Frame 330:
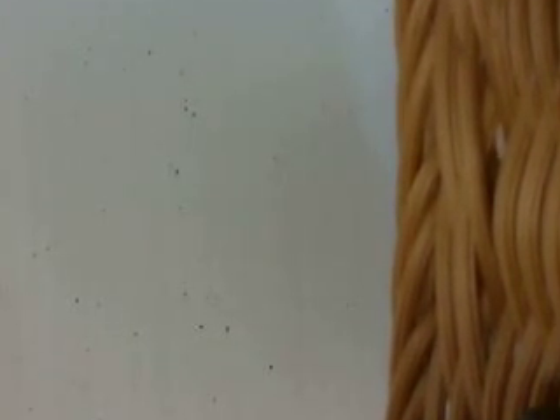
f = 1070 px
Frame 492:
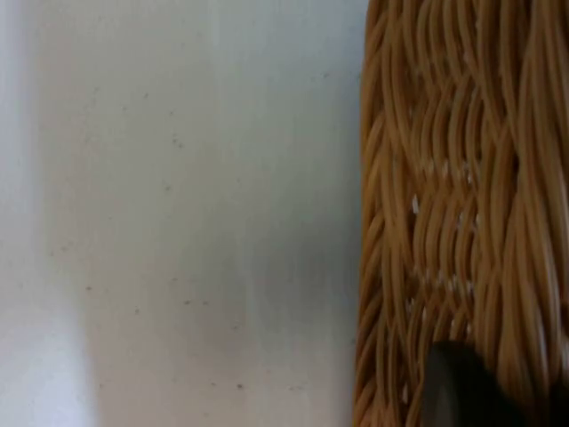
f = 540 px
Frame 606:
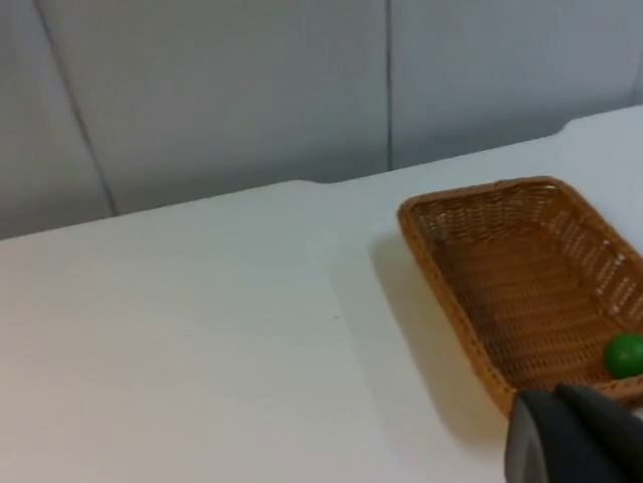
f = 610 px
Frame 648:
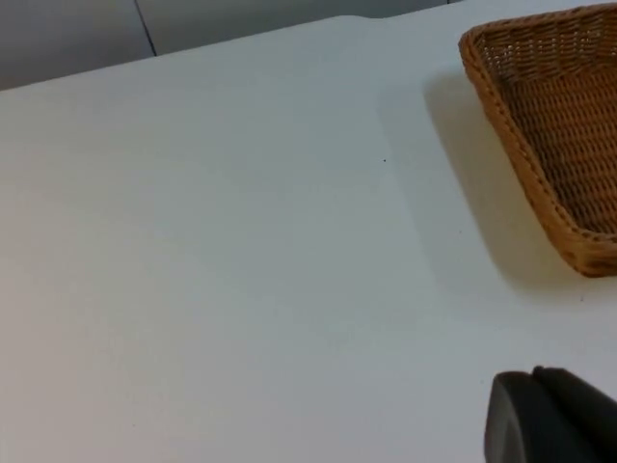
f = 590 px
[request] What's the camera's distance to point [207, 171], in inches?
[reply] 23.7 inches.
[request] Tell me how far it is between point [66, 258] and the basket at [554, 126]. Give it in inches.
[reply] 18.7 inches.
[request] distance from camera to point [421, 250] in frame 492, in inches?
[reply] 4.7 inches.
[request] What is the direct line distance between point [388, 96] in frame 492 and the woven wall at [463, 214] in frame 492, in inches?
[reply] 1.4 inches.
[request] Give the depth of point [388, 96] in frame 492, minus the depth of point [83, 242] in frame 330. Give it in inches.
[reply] -4.3 inches.
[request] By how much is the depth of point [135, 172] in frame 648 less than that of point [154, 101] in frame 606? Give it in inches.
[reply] 6.1 inches.
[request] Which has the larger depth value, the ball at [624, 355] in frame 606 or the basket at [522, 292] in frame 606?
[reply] The basket.
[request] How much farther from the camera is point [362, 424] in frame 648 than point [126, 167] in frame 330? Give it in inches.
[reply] 6.5 inches.
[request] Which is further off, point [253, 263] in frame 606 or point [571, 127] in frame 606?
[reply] Point [571, 127] in frame 606.
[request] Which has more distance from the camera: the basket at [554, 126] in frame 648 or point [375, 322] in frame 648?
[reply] The basket at [554, 126] in frame 648.
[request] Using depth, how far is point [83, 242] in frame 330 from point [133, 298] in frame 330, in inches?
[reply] 0.7 inches.
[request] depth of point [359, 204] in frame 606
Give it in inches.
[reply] 31.6 inches.
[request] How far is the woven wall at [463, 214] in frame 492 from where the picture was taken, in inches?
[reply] 4.3 inches.
